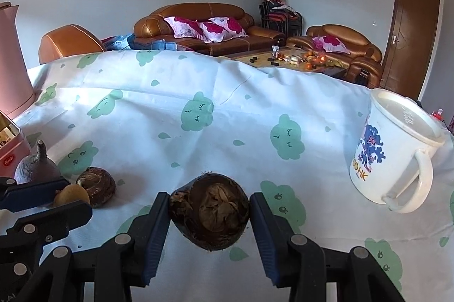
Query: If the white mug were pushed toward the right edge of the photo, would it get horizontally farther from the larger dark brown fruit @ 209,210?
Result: Yes
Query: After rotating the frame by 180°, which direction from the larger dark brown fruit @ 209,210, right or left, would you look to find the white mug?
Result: Left
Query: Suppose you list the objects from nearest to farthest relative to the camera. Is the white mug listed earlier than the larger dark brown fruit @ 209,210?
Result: No
